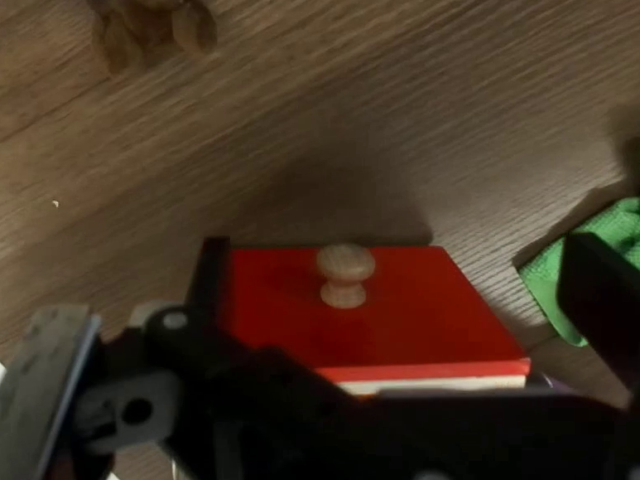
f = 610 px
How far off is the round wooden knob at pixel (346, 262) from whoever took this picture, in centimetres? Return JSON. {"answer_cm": 23.3}
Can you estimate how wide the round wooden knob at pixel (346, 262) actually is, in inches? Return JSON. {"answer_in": 0.7}
